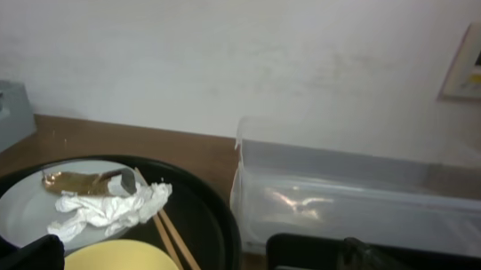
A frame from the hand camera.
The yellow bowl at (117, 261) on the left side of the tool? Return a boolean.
true

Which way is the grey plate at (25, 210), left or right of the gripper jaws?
left

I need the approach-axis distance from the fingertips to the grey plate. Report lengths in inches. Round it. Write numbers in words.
nine inches

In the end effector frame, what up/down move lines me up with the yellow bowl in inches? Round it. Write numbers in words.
six inches down

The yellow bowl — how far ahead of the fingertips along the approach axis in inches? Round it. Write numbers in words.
five inches

